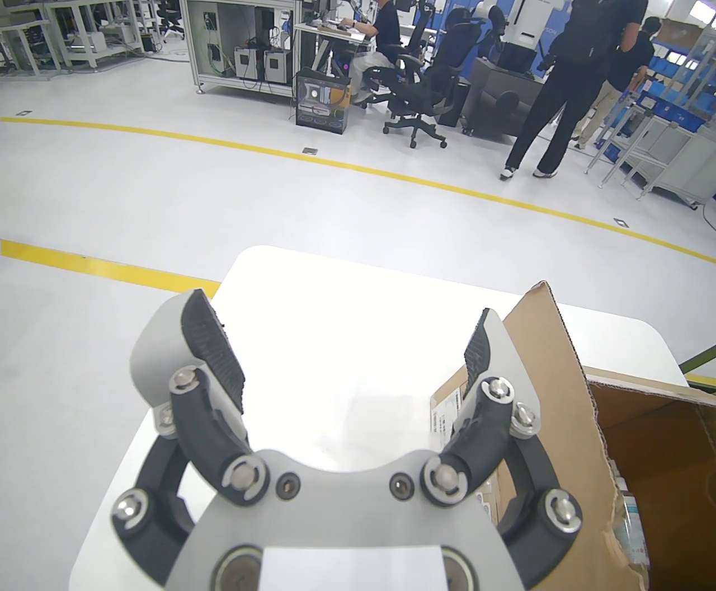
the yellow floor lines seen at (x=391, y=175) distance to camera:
2109 mm
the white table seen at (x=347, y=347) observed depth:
457 mm
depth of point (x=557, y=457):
158 mm
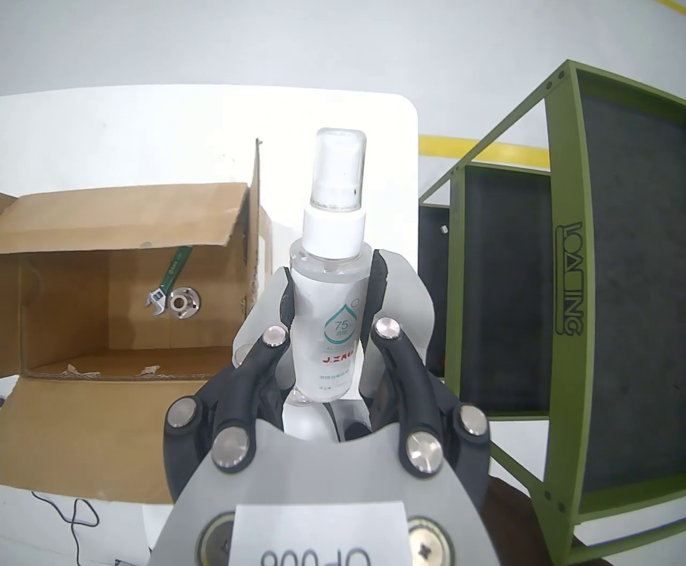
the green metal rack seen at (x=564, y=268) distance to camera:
345 mm
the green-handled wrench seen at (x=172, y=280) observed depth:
459 mm
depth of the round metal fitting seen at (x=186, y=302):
450 mm
